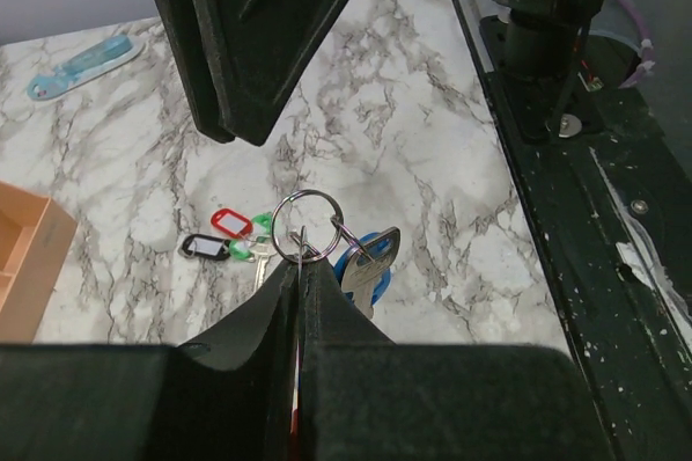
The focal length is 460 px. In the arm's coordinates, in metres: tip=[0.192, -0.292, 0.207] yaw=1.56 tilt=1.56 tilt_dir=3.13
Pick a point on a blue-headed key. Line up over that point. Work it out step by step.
Blue-headed key: pixel (369, 272)
Spot straight below the gripper: (371, 421)
Offset right in the image ≈ 0.021 m
Offset up in the image ≈ -0.001 m
Image right, in the arm's axes = (cos(yaw), sin(yaw)) = (cos(1.56), sin(1.56)) = (0.011, 1.000)
Image up, in the arm's axes = (-sin(yaw), cos(yaw)) = (-1.000, 0.011)
Move = offset right × image right + offset up × image up = 0.021 × (0.011, 1.000) + (-0.001) × (-1.000, 0.011) = (0.001, 0.021) m
Goal = tip + move = (0.192, -0.292) + (0.001, 0.021) = (0.193, -0.271) m
Distance to move = √(0.001² + 0.021²) = 0.021 m
Lined up already (within 0.02 m)? 0.021 ≥ 0.02, so no
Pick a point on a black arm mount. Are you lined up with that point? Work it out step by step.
Black arm mount: pixel (601, 146)
Spot straight below the gripper: (371, 421)
Offset right in the image ≈ 0.218 m
Offset up in the image ≈ 0.207 m
Image right, in the arm's axes = (cos(yaw), sin(yaw)) = (cos(1.56), sin(1.56)) = (0.011, 1.000)
Image up, in the arm's axes = (-sin(yaw), cos(yaw)) = (-1.000, 0.011)
Move = offset right × image right + offset up × image up = 0.218 × (0.011, 1.000) + 0.207 × (-1.000, 0.011) = (-0.205, 0.220) m
Goal = tip + move = (0.192, -0.292) + (-0.205, 0.220) = (-0.013, -0.072) m
Distance to move = √((-0.205)² + 0.220²) = 0.301 m
Lined up (within 0.02 m)? 0.301 ≥ 0.02, so no
